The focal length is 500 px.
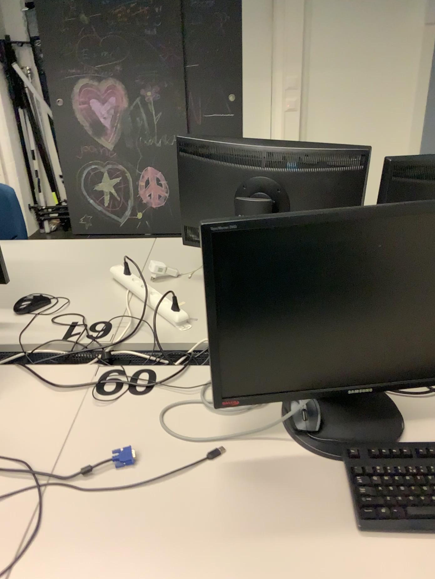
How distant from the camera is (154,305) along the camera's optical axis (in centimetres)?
152

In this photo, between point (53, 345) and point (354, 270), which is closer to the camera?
point (354, 270)

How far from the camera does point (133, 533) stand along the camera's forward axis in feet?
2.73

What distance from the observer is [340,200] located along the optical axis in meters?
1.38

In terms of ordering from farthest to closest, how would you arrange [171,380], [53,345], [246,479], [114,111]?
[114,111], [53,345], [171,380], [246,479]

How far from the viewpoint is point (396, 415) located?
3.44 feet

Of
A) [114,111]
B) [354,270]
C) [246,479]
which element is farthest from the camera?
[114,111]

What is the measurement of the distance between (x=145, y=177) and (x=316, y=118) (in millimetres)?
1384

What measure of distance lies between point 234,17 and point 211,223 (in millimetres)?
3215

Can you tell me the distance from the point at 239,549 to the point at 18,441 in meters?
0.51

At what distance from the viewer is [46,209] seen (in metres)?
4.27

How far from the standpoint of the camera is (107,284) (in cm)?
169

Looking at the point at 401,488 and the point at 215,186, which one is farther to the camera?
the point at 215,186

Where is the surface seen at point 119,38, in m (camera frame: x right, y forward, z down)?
(-0.70, 3.52, -1.79)

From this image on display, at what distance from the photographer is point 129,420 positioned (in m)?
1.08

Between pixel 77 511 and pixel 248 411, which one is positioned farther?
pixel 248 411

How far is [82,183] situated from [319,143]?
3068 millimetres

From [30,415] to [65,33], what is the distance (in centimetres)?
330

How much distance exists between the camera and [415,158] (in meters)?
1.34

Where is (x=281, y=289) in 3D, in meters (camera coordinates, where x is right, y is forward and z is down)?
(0.11, 0.86, 0.00)

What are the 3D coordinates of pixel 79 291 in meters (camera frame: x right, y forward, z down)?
(-0.46, 1.65, 0.01)

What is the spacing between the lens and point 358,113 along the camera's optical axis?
3627 millimetres

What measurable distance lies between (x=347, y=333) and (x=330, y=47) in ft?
10.4
